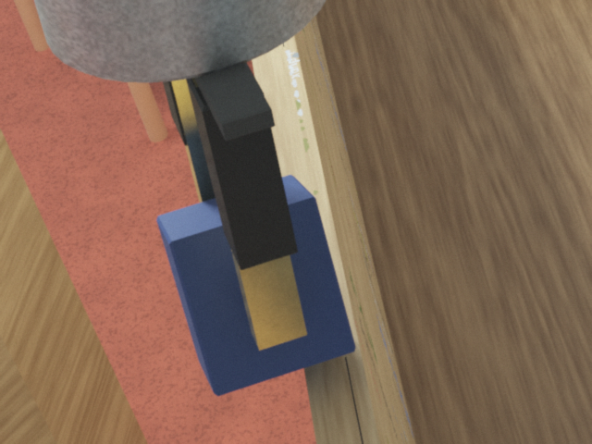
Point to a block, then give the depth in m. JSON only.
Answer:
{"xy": [224, 302], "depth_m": 0.508}

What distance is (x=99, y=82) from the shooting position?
2491mm

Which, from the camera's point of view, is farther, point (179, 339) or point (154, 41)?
point (179, 339)

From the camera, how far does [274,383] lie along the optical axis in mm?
1903

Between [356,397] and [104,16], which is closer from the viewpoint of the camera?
[104,16]

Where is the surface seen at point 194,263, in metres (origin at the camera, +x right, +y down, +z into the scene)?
(-0.032, 0.013, 0.503)

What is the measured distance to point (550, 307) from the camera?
85.9 cm

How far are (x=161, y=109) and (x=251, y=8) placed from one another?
1979 millimetres

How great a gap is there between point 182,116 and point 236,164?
0.075m

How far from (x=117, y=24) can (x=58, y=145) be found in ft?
6.531

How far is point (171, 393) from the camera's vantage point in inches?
76.12

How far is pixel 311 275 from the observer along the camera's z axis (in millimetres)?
512

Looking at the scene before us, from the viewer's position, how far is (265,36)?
432 mm

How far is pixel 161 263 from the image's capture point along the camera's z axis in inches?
83.60

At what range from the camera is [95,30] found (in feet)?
1.404

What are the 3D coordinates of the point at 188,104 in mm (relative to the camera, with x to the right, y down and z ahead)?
(-34, -37, 513)

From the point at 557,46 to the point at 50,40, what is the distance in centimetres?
63.2

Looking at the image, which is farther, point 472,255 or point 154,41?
point 472,255
